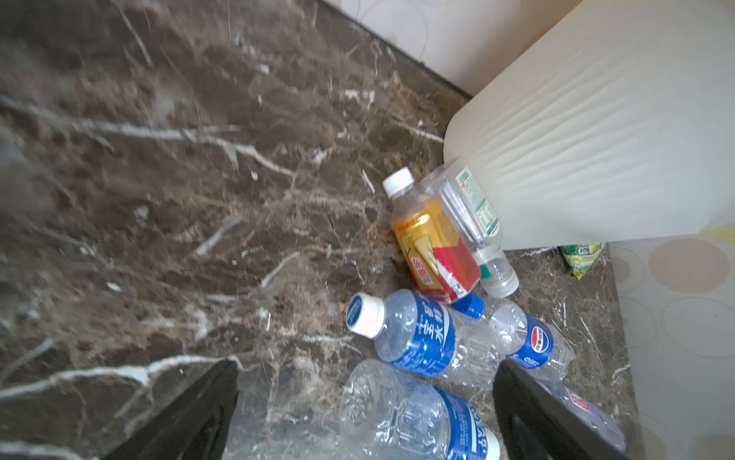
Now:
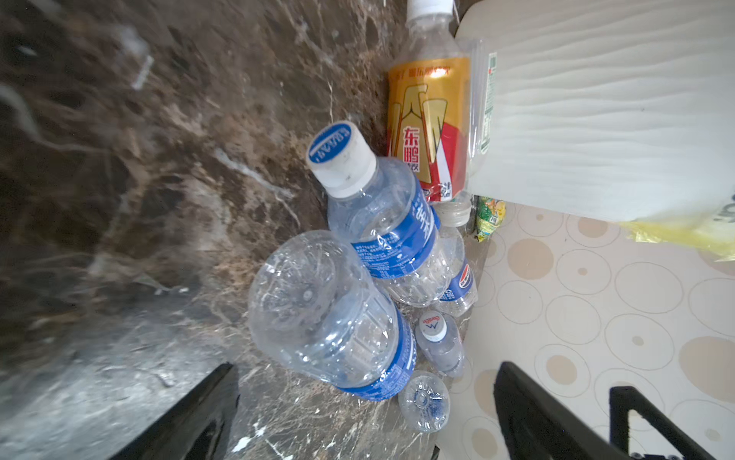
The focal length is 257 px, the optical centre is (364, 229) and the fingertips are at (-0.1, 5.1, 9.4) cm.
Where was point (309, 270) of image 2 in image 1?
[364, 390]
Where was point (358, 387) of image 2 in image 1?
out of view
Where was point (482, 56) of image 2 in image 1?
[450, 185]
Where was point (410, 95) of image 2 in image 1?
[405, 240]
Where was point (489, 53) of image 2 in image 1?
[455, 177]
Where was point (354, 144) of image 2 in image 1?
[363, 309]
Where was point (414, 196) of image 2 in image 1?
[416, 319]
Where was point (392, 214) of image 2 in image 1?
[404, 337]
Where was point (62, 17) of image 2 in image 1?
[242, 320]
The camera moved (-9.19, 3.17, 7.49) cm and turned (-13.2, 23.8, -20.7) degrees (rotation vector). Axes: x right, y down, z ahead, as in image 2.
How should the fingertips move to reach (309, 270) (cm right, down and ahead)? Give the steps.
In image 1: (364, 390)
Lens distortion: small
Corrected for the turn = (364, 390) rotated by (13.2, -23.8, 20.7) degrees = (209, 303)
Shift in x = 209 − 309 = -100 px
Pixels from centre = 209 − 364 = -155 px
Depth = (focal length × move right − pixels from centre × move ahead) ÷ shift = (257 × (-9.19) − (-155) × 7.49) ÷ (-100) = (-2361.83 − (-1160.95)) ÷ (-100) = -1200.88 ÷ (-100) = 12.0 cm
Right of the camera = (x − centre x) × depth ÷ focal length = (309 − 364) × 12.0 ÷ 257 = -2.6 cm
Down from the camera = (y − centre y) × depth ÷ focal length = (270 − 229) × 12.0 ÷ 257 = 1.9 cm
Offset = (right, down, depth) − fingertips = (-2.6, 1.9, 12.0) − (-0.1, 5.1, 9.4) = (-2.5, -3.2, 2.6) cm
Is that point where the fingertips would close? no
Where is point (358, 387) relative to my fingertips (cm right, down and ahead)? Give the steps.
In image 1: out of view, so can't triangulate
Depth by eye ≈ 15.0 cm
Right of the camera ≈ -0.4 cm
Down from the camera ≈ 8.6 cm
Offset = (right, down, depth) − fingertips = (-0.4, 8.6, 15.0) − (-0.1, 5.1, 9.4) = (-0.3, 3.5, 5.6) cm
Is that point where the fingertips would close? no
